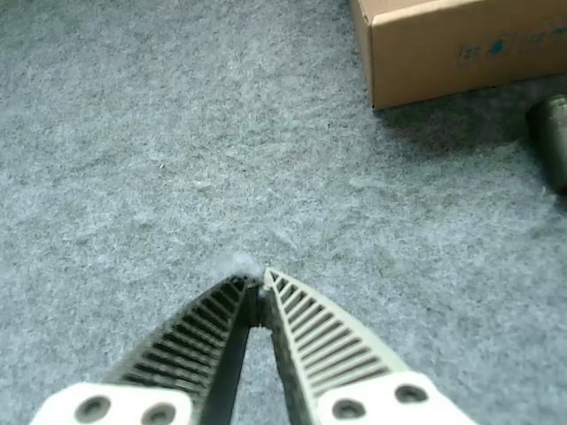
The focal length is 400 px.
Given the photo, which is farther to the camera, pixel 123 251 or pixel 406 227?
pixel 123 251

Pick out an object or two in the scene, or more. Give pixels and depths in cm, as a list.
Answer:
- dark sleeve (551, 136): 14.6 cm
- box (461, 45): 14.6 cm

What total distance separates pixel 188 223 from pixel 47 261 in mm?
75

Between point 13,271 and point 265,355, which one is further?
point 13,271

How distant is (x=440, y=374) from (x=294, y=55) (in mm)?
159

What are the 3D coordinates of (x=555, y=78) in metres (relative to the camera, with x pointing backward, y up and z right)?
(-0.166, 0.056, 0.113)

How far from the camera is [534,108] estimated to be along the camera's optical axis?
153 millimetres

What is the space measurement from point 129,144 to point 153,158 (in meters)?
0.02

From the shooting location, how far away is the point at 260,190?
7.15 inches

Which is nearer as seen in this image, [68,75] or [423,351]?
[423,351]

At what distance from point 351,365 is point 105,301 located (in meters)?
0.13

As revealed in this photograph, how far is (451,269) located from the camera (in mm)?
150

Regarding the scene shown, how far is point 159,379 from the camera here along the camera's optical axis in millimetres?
84

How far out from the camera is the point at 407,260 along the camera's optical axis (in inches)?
6.10

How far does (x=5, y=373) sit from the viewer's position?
182 millimetres

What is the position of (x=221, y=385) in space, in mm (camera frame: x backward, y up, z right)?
(-91, -39, -14)

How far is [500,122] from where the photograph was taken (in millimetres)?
165

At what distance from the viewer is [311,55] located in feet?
0.66
